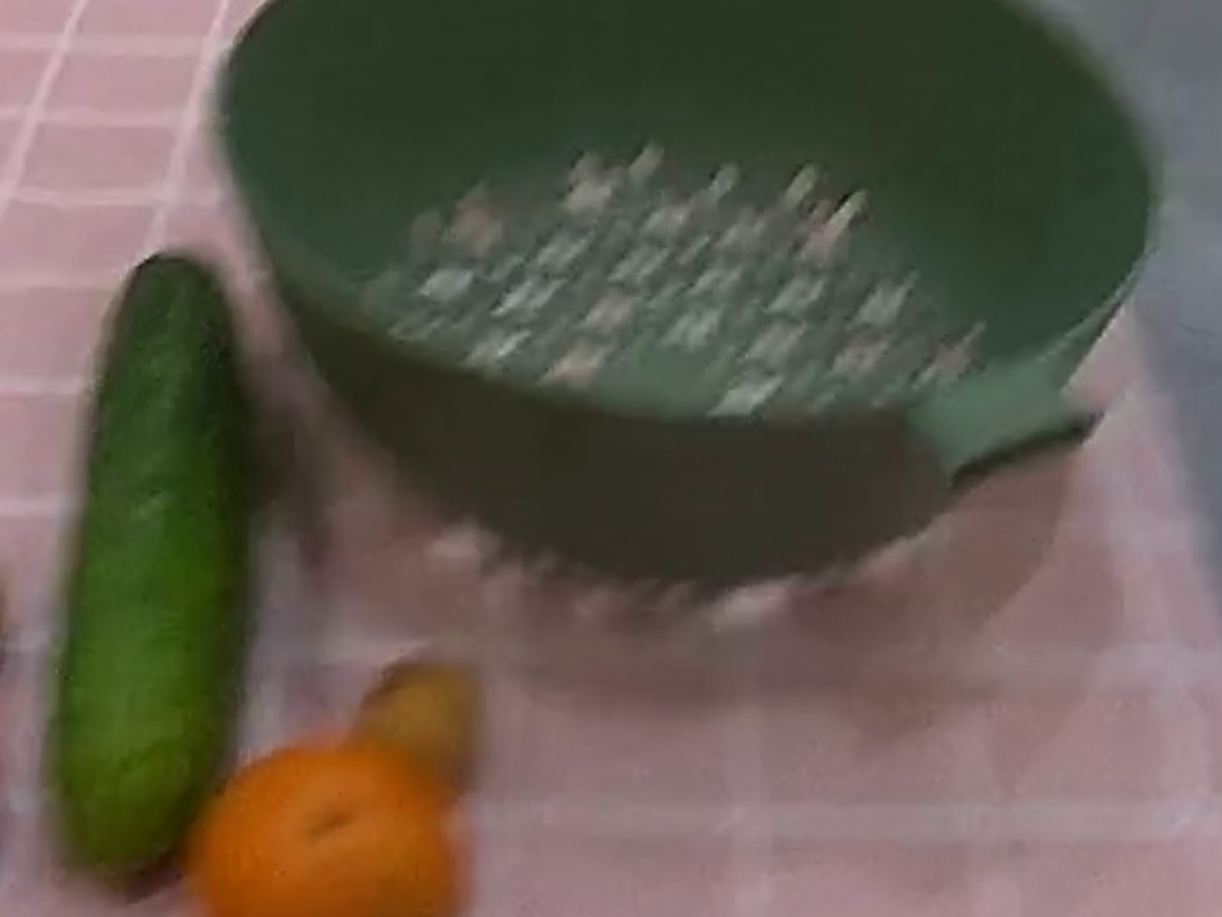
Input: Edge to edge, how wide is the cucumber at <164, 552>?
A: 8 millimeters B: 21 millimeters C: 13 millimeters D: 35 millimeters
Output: D
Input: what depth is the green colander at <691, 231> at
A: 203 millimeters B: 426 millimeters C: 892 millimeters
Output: B
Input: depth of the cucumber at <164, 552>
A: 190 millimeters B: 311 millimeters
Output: B
